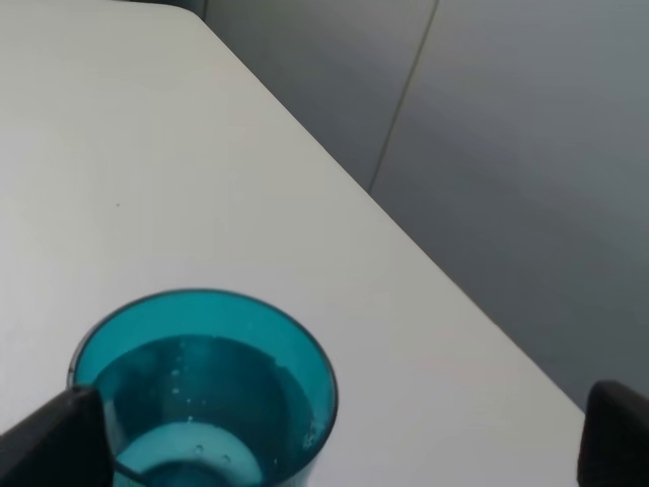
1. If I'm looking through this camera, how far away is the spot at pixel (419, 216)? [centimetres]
Looks like 57.7 cm.
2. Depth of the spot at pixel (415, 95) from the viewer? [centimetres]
55.1 cm, roughly.
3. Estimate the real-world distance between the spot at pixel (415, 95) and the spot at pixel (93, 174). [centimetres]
roughly 29.6 cm
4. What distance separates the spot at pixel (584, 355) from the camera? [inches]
18.1 in, roughly.
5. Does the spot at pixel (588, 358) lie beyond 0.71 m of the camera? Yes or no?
No.
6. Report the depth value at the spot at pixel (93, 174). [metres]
Its depth is about 0.380 m.
